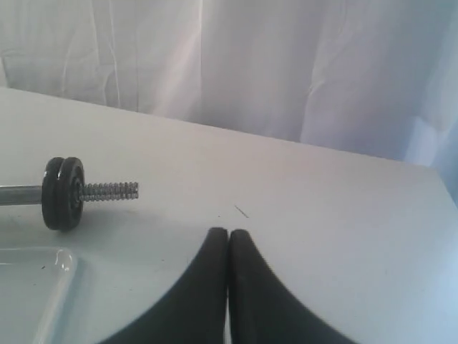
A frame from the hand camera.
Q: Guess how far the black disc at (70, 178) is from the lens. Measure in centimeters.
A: about 42 centimeters
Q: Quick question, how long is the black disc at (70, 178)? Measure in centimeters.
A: about 9 centimeters
